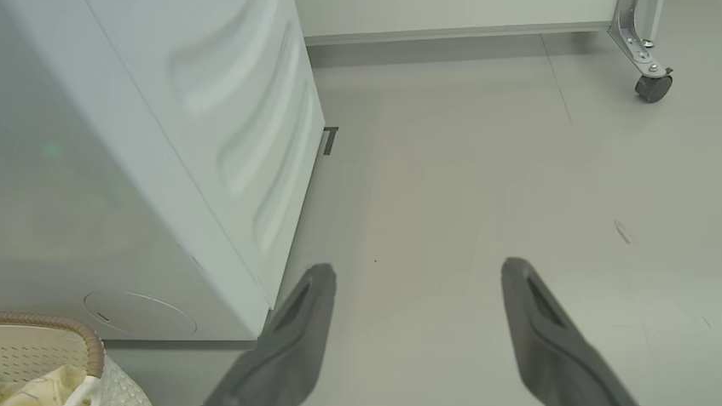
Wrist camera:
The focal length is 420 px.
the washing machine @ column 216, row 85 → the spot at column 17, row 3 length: 7.8 inches.
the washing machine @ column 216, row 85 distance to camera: 17.0 inches.
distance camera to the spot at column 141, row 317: 18.0 inches.
